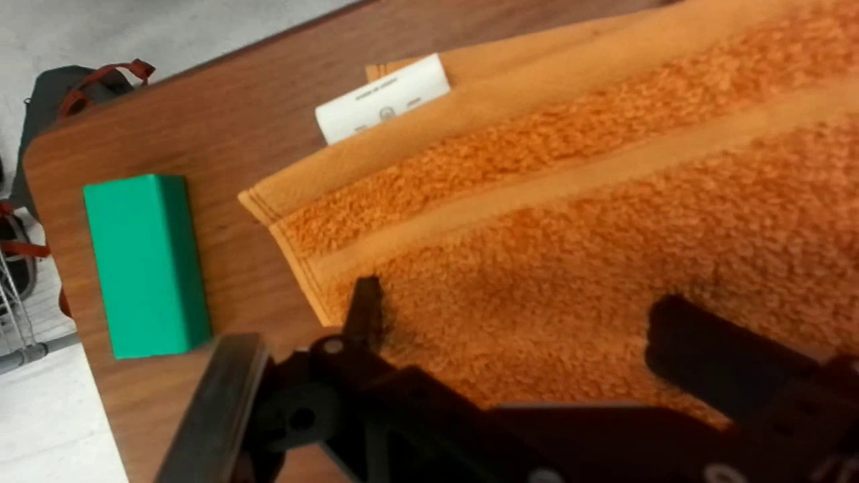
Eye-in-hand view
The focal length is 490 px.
1. What's the depth of the small white printed tag in this frame, in inches? No need to be exact. Just the number.
6
2. Checking: how far is the small white printed tag at x=382, y=98 from the small green rectangular block at x=143, y=265, in inches? No need to be exact. Just the number.
4
